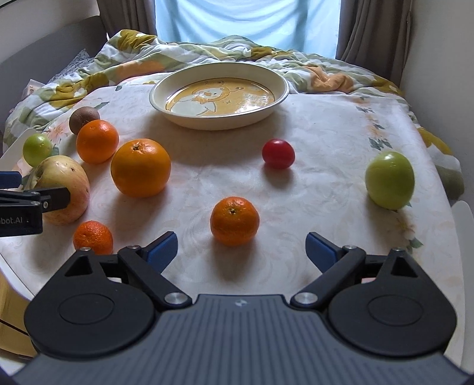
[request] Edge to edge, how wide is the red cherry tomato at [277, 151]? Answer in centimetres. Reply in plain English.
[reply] The real-world width of the red cherry tomato at [277, 151] is close to 3.2 cm.
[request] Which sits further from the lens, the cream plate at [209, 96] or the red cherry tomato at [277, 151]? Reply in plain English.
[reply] Of the two, the red cherry tomato at [277, 151] and the cream plate at [209, 96], the farther is the cream plate.
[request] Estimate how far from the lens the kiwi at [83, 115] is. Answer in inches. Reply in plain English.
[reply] The depth of the kiwi at [83, 115] is 9.9 in.
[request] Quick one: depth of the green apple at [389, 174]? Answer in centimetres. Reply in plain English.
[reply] Along the camera's viewing axis, the green apple at [389, 174] is 16.2 cm out.
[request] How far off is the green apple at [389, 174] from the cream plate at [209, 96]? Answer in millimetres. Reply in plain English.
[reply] The Euclidean distance from the cream plate at [209, 96] to the green apple at [389, 174] measures 264 mm.
